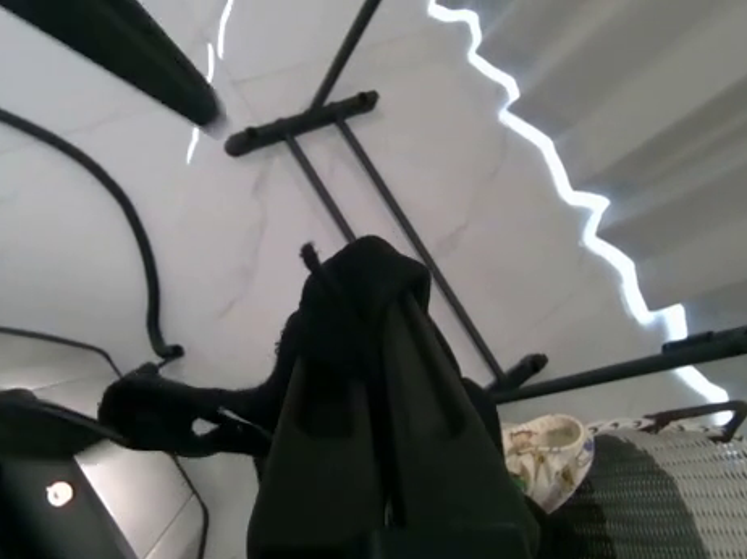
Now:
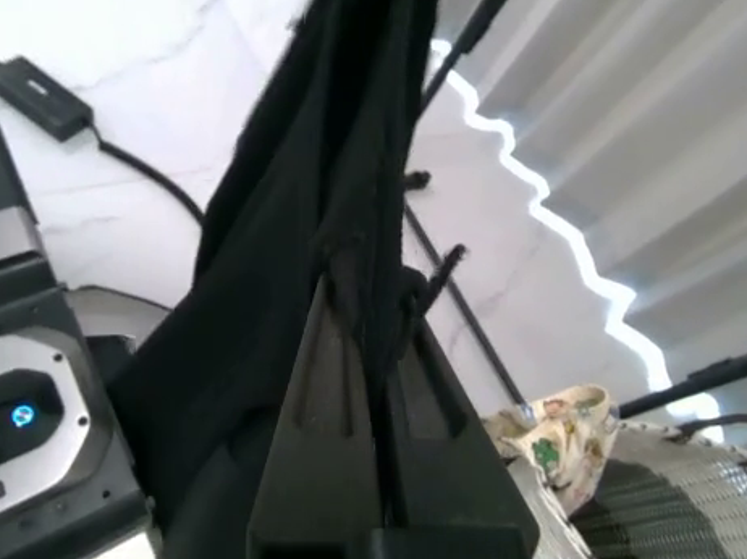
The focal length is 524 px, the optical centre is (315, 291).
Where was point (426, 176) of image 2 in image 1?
[372, 97]
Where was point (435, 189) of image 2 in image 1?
[384, 111]
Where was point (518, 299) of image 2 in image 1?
[479, 232]
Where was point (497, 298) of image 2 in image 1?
[457, 233]
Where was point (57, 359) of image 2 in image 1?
out of view
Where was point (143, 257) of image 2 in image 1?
[45, 246]
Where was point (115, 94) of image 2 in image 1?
out of view
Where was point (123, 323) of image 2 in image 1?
[14, 372]
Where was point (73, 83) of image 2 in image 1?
out of view
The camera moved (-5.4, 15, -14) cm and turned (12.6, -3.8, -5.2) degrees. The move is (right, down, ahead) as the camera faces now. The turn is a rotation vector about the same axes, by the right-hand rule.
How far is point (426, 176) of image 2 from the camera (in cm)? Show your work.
Same point in image 1: (372, 97)
Lens distortion: small
With the camera's turn undone = (372, 97) rotated by (-12.6, 3.8, 5.2) degrees = (415, 226)
Parallax in y = 226 − 176 = 50 px
Pixels from centre = 226 − 291 = -65 px
Depth = (focal length × move down − pixels from centre × move ahead) / parallax = (524 × 15 − (-65) × (-14)) / 50 = (7860 − 910) / 50 = 6950 / 50 = 139.0 cm
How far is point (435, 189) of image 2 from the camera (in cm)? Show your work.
Same point in image 1: (384, 111)
Lens distortion: small
With the camera's turn undone = (384, 111) rotated by (-12.6, 3.8, 5.2) degrees = (426, 239)
Parallax in y = 239 − 189 = 50 px
Pixels from centre = 239 − 291 = -52 px
Depth = (focal length × move down − pixels from centre × move ahead) / parallax = (524 × 15 − (-52) × (-14)) / 50 = (7860 − 728) / 50 = 7132 / 50 = 142.6 cm
